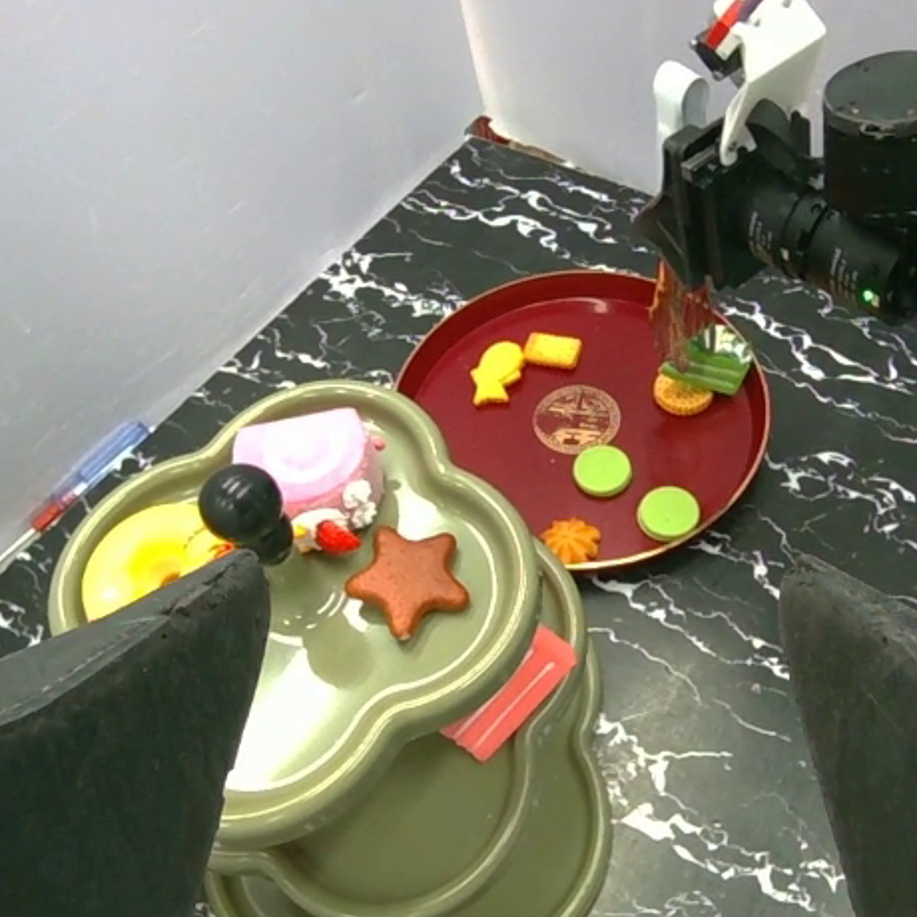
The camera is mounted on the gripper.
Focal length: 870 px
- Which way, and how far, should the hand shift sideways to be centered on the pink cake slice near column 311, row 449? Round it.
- Left 9 centimeters.
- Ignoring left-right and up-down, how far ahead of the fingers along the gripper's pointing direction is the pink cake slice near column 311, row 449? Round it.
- 15 centimeters.
